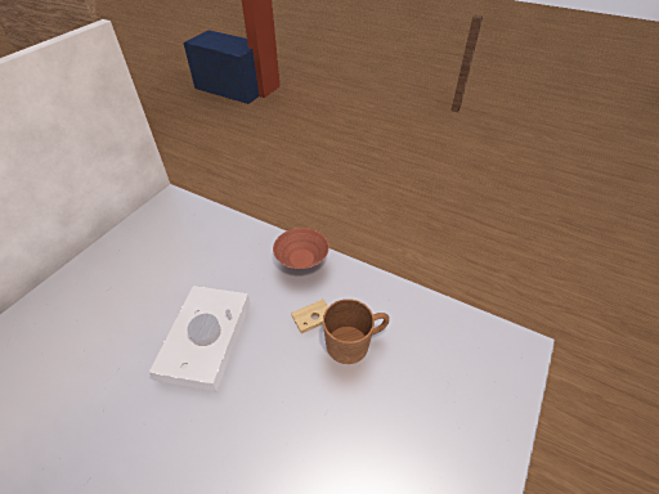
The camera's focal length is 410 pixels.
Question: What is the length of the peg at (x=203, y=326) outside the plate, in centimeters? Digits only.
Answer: 2.0

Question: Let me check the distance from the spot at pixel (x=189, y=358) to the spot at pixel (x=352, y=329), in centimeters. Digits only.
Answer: 26.6

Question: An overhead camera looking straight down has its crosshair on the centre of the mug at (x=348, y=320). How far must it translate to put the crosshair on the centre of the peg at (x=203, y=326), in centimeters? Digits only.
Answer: 23.3

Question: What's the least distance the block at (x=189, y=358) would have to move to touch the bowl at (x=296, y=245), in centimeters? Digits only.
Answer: 8.3

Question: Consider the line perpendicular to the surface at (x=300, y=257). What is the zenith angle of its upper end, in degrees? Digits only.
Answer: 1

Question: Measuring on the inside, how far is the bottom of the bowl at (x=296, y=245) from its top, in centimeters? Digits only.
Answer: 3.3

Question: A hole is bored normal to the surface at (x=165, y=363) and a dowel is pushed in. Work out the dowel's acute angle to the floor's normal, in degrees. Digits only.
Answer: 0

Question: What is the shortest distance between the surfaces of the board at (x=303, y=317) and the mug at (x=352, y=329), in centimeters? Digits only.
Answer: 1.9

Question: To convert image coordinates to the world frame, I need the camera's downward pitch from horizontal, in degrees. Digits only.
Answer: 47

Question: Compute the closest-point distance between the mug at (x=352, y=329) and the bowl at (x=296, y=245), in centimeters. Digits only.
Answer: 11.5

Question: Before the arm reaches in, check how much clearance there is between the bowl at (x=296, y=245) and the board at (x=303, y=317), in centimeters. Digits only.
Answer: 6.3

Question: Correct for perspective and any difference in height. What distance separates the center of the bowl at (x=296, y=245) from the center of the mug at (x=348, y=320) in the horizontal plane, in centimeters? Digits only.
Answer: 20.8

